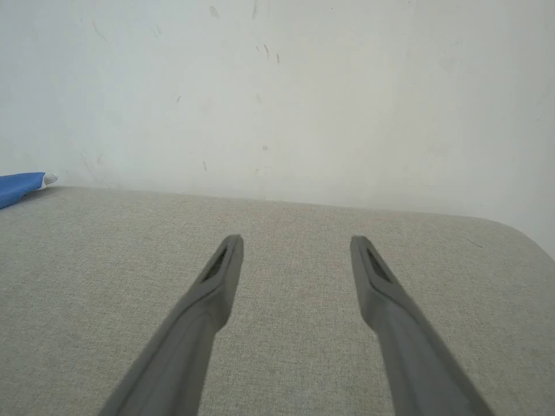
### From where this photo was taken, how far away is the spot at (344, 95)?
About 46.7 cm.

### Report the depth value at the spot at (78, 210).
About 41.8 cm.

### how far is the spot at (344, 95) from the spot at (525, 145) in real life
About 32.8 cm.

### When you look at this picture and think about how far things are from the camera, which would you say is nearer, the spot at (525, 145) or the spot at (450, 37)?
The spot at (450, 37).

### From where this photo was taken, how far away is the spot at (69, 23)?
About 47.6 cm.

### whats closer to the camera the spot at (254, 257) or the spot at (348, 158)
The spot at (254, 257).

